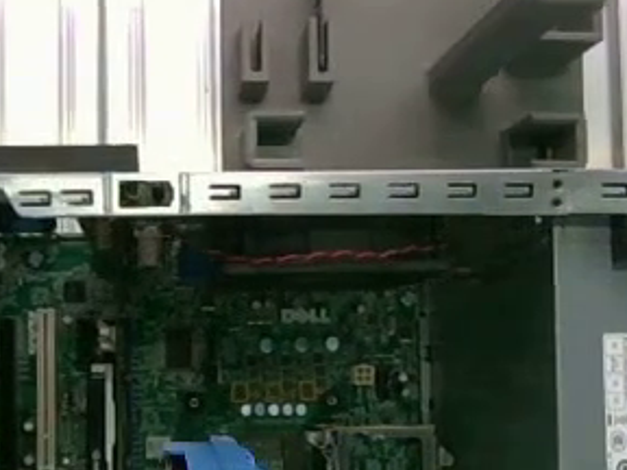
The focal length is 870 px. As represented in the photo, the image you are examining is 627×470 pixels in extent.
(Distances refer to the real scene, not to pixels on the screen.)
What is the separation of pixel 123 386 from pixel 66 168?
0.130 metres

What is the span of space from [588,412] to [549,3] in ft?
0.551

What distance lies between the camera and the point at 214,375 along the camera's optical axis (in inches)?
18.15

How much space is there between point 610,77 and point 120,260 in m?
0.308

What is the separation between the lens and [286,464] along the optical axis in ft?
1.508

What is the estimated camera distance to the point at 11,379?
43.3 cm

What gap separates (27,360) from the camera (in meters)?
0.440

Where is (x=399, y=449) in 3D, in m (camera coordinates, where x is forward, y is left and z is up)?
(0.472, -0.046, -0.117)

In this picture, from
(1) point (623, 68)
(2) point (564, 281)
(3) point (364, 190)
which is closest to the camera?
(3) point (364, 190)

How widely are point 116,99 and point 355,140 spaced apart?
13.8 cm

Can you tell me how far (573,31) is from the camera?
0.497 m

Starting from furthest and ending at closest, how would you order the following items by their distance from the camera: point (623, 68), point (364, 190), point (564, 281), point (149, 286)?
point (623, 68) → point (149, 286) → point (564, 281) → point (364, 190)

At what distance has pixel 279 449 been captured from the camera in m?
0.460

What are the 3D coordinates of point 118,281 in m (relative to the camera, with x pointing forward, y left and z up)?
(0.458, 0.105, -0.025)

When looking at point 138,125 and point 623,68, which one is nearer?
point 138,125

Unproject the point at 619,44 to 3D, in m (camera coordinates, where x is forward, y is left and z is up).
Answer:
(0.554, -0.177, 0.110)

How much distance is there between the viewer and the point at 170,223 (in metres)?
0.330

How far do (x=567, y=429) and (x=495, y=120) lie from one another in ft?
0.744

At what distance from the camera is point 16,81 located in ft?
1.586

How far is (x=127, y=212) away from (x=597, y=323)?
18.7 cm

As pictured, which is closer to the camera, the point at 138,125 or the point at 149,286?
the point at 149,286

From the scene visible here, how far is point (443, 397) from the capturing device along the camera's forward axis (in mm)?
470

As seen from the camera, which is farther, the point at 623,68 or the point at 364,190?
the point at 623,68
